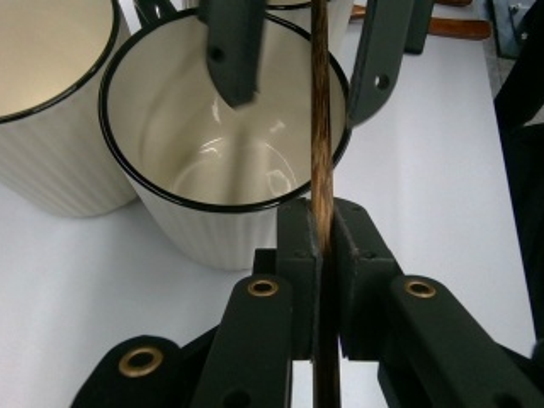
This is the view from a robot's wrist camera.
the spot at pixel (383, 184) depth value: 231 millimeters
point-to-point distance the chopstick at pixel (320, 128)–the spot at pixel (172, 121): 105 millimeters
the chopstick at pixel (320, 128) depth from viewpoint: 102 millimeters
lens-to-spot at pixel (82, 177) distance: 166 millimeters
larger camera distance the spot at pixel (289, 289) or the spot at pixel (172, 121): the spot at pixel (172, 121)
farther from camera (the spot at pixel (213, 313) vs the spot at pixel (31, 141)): the spot at pixel (213, 313)
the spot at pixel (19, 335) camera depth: 185 millimeters
